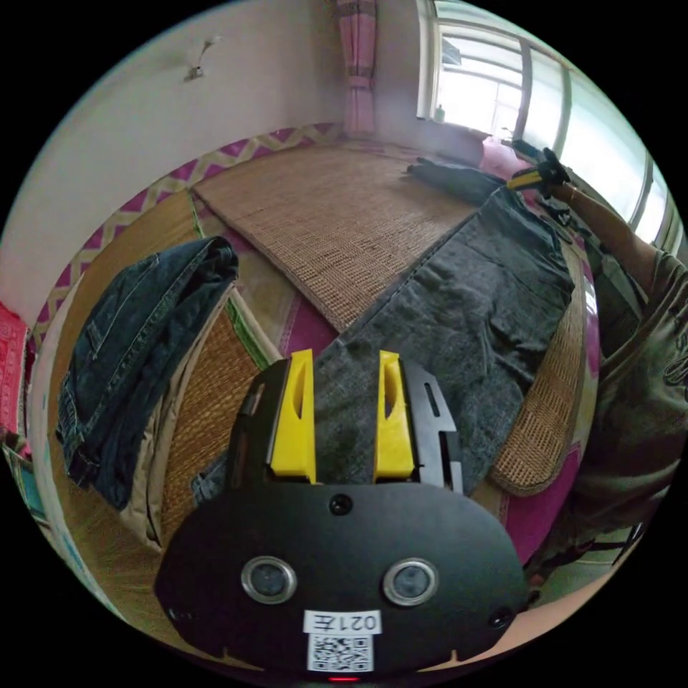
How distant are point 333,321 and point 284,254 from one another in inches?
6.61

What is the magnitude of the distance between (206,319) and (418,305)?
0.279 meters

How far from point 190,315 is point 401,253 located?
32.7 cm

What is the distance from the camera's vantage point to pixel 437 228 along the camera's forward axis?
1.179ft

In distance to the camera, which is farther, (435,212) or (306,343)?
(435,212)

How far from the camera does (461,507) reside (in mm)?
42

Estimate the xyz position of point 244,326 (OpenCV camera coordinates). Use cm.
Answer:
(-12.4, -2.9, 22.9)

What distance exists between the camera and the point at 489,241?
0.344 meters

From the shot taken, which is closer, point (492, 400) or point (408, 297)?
point (492, 400)

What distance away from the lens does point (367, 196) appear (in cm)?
44.6

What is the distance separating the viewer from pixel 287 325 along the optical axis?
0.845 feet

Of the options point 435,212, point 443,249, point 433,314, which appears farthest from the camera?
point 435,212

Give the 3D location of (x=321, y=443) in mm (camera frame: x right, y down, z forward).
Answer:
(-22, 85, 173)

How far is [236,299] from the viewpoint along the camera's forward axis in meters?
0.260

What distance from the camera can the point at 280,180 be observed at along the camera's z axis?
0.566 metres

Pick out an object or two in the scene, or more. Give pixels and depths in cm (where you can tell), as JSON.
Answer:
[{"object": "gray jeans", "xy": [459, 315], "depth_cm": 25.0}, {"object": "window", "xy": [500, 92]}, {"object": "woven mat", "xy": [338, 214], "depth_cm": 38.8}]

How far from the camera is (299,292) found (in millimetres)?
282

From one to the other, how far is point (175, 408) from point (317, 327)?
0.203 meters
